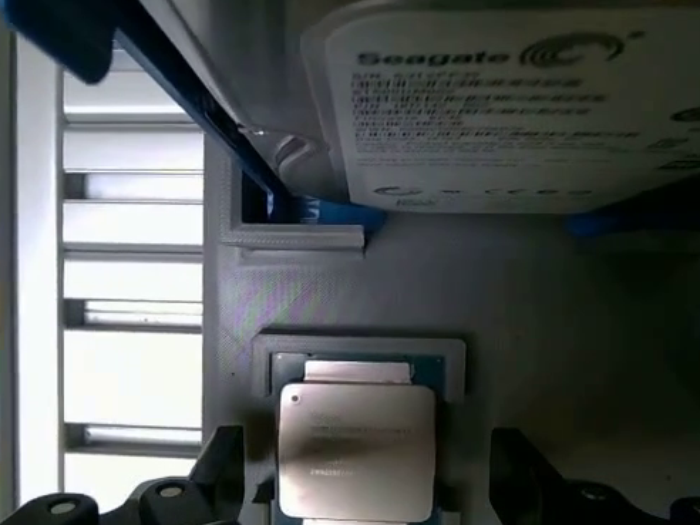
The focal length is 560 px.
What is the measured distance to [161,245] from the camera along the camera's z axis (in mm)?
170

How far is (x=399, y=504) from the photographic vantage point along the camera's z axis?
148 mm

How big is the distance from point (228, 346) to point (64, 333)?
0.056 m

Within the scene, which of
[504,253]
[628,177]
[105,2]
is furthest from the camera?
[504,253]

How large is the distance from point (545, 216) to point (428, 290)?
0.127 ft

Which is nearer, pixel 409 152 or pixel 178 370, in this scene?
pixel 409 152

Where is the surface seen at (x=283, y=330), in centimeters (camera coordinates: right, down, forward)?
(-1.9, 2.0, 16.2)

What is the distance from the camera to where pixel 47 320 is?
17.1 centimetres

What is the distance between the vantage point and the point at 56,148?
17.1 centimetres

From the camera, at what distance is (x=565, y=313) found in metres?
0.161

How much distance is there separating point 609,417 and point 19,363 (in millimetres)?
182

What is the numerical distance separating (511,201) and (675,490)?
4.06 inches

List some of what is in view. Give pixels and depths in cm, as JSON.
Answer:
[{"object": "hard drive", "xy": [537, 98], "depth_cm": 5.9}, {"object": "cpu", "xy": [359, 441], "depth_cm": 14.8}]

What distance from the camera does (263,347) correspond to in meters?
0.154

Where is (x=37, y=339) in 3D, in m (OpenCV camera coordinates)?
(-0.100, 0.024, 0.172)

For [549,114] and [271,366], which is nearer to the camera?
[549,114]

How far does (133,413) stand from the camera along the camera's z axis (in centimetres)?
17.1

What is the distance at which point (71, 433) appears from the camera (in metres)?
0.174
